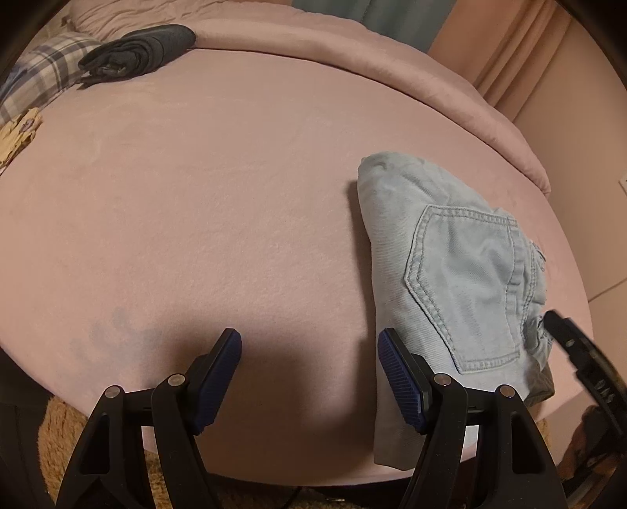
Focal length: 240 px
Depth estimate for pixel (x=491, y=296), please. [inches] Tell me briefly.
The range from the camera to pixel (x=491, y=296) is 6 inches.

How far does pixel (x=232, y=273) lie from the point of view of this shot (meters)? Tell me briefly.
The distance between the lens and pixel (x=232, y=273) is 0.14 meters.

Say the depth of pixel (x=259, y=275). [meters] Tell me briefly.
The z-distance from the camera to pixel (x=259, y=275) is 0.15 meters.

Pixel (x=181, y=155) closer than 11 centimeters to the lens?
No.

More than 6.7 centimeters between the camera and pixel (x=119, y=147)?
Yes.

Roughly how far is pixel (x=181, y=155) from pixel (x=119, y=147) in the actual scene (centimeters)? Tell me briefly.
A straight line from pixel (x=181, y=155) to pixel (x=119, y=147) would be 8 centimeters long.

